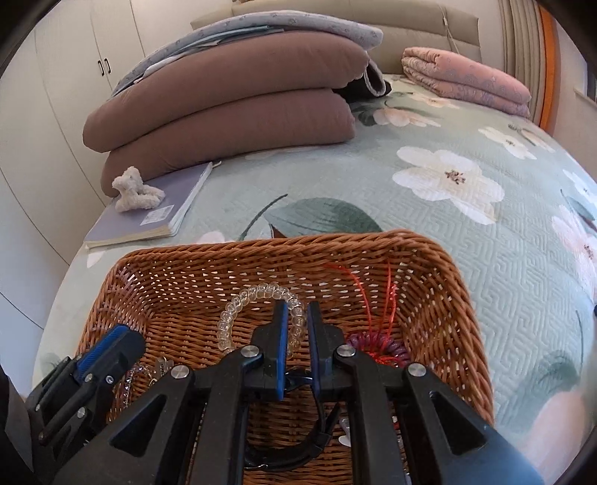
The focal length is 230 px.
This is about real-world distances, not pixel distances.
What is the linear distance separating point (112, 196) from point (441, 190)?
2.244 ft

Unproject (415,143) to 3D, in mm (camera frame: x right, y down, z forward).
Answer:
(224, -199, 362)

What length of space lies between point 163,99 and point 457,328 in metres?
0.506

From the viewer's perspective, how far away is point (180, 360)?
0.156 m

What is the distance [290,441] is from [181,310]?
5.82 inches

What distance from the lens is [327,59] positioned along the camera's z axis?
0.287m

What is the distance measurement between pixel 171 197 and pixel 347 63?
1.232 ft

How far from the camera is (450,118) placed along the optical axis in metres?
0.470

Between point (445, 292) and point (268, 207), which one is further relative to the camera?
point (268, 207)

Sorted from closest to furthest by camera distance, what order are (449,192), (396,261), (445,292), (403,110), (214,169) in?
(445,292)
(396,261)
(449,192)
(214,169)
(403,110)

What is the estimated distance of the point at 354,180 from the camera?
0.988 feet

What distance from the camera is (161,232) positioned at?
279 mm

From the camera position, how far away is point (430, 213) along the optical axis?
0.237 m

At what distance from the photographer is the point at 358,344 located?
14.6cm

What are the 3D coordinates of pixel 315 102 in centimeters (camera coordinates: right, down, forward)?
(3.1, -25.5, 34.1)

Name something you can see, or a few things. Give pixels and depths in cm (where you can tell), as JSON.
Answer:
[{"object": "floral bedspread", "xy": [447, 223], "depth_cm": 22.3}, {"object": "clear spiral bracelet", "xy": [238, 305]}, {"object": "woven brown basket", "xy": [261, 243], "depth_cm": 15.8}, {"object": "red cord", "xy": [390, 292]}, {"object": "black band", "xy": [300, 447]}, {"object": "maroon coil", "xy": [373, 344], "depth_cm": 14.3}]

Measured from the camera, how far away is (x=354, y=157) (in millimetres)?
345

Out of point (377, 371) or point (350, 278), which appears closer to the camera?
point (377, 371)
